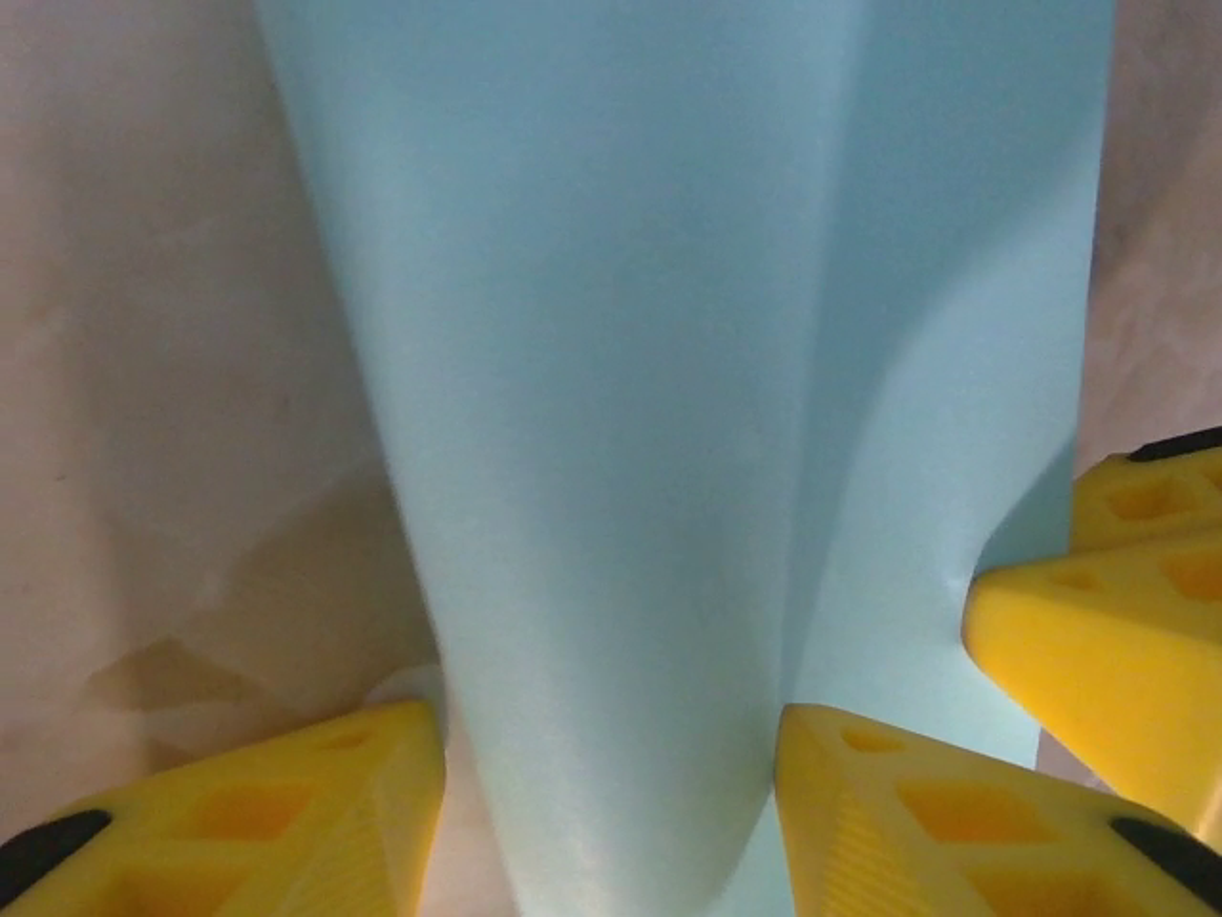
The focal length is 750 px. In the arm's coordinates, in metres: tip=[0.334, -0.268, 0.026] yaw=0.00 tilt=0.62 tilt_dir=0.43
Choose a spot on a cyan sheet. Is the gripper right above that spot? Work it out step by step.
Cyan sheet: at (711, 281)
Spot straight below the gripper: (604, 738)
Gap right in the image ≈ 0.010 m
Gap up in the image ≈ 0.056 m
Image right, in the arm's axes = (cos(yaw), sin(yaw)) = (cos(0.00), sin(0.00)) = (1.000, 0.000)
Image up, in the arm's axes = (-sin(yaw), cos(yaw)) = (0.000, 1.000)
Move = gap right * image right + gap up * image up = 0.010 * (1.000, 0.000) + 0.056 * (0.000, 1.000) = (0.010, 0.056) m
New position = tip + move = (0.334, -0.268) + (0.010, 0.056) = (0.344, -0.212) m
Length of the move = sqrt(0.010^2 + 0.056^2) = 0.057 m
Lined up (within 0.02 m)? 0.057 >= 0.02, so no
